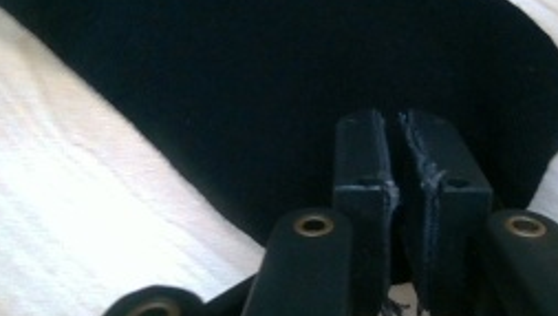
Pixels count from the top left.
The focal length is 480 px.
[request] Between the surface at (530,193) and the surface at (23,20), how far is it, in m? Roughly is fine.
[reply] 0.13 m
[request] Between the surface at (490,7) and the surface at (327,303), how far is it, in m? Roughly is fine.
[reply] 0.08 m
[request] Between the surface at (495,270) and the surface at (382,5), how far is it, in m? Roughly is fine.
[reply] 0.06 m
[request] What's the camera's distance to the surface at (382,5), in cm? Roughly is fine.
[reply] 10 cm
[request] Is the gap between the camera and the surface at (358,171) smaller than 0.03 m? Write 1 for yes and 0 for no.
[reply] 0
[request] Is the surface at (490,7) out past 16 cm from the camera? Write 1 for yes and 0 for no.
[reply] 0
